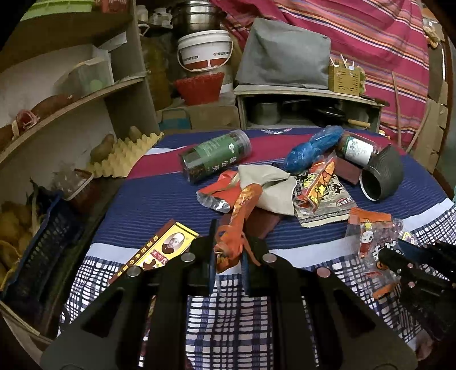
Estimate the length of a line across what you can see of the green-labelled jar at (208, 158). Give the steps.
Real size ≈ 13.4 cm
Opposite edges: (182, 171), (249, 139)
Size in the image = √((249 − 182)² + (171 − 139)²) = 74 px
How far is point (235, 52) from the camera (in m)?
0.79
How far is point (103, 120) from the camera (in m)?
0.64
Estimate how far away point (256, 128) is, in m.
0.83
